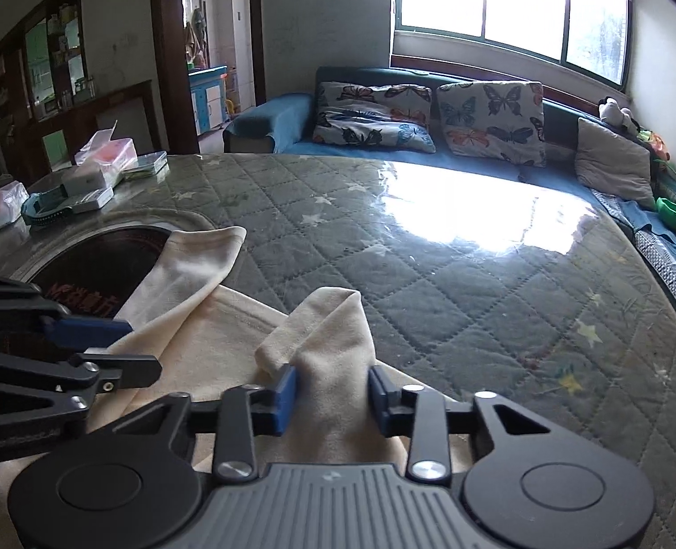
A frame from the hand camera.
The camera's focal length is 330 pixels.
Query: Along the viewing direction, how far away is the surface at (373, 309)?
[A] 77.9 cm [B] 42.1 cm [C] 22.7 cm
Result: [C]
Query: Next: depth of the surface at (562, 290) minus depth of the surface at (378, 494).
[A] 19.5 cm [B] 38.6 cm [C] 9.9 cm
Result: [A]
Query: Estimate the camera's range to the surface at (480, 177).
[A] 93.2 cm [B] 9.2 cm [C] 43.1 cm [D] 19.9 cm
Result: [C]
